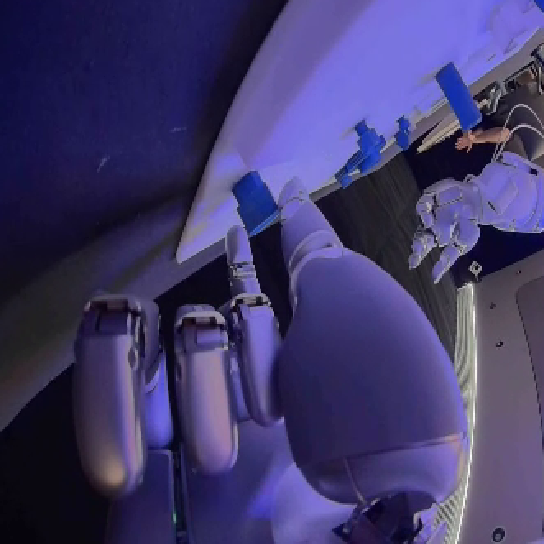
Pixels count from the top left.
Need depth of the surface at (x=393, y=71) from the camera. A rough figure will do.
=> approx. 0.08 meters
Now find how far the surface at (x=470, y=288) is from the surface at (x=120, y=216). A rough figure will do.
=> approx. 3.59 meters
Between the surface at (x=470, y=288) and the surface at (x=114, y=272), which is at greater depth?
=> the surface at (x=470, y=288)
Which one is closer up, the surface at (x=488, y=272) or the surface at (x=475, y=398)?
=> the surface at (x=475, y=398)
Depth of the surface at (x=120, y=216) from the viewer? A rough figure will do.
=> approx. 0.09 meters
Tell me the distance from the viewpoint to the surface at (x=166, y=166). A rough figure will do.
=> approx. 0.09 meters
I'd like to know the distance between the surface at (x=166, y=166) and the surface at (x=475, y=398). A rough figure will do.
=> approx. 2.24 meters
